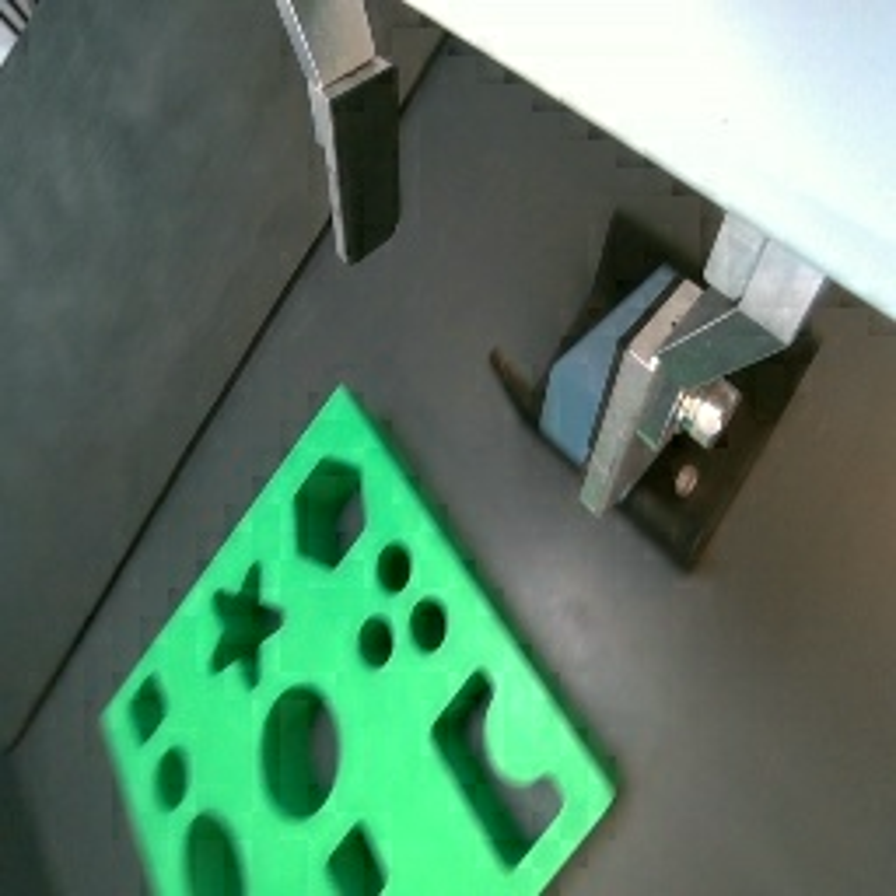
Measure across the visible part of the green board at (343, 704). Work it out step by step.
Physical size ~ 24.3 cm
Edges: (136, 843), (492, 606)
Apparent size = sqrt((492 - 136)**2 + (843 - 606)**2) = 428 px
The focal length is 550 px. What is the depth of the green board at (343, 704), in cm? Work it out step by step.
Depth = focal length * physical size / apparent size = 550 * 24.3 / 428 = 31.2 cm
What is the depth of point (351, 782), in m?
0.287
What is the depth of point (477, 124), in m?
0.413
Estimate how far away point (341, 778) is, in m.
0.290
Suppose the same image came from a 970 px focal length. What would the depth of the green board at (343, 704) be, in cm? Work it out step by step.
Depth = focal length * physical size / apparent size = 970 * 24.3 / 428 = 55.1 cm
